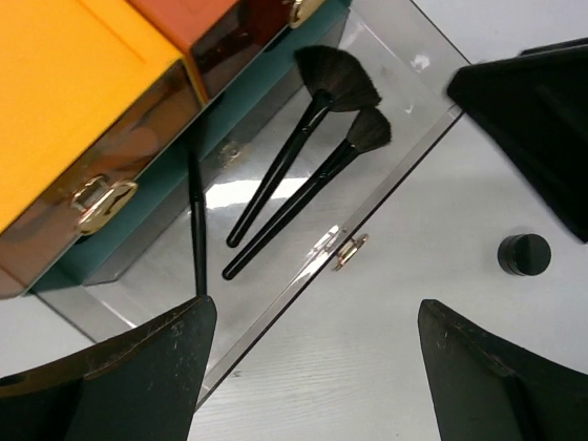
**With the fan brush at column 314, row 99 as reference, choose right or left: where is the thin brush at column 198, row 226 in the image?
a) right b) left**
b

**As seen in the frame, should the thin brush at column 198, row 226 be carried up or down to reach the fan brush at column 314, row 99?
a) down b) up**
b

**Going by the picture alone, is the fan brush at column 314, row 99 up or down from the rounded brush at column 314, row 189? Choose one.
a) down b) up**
b

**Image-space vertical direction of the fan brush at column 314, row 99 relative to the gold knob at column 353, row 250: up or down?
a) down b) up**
b

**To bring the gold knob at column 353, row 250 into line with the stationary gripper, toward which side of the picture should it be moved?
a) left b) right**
a

